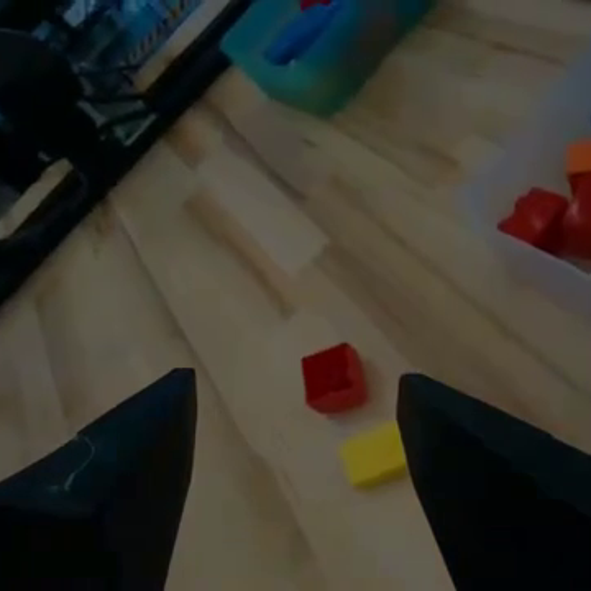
### How big is the sideways gap from the hand to the yellow block at (x=376, y=455), and which way? In cm, please.
right 5.5 cm

### Up-down offset from the TCP line to the yellow block at (x=376, y=455), per the wrist camera? In cm, please.
down 12.3 cm

### Guess how far the yellow block at (x=376, y=455) is from the lens. In cm, please.
28.5 cm

### How far past the fingertips, in the pointing direction, is the small red block at (x=334, y=376)? In cm, please.
18.0 cm

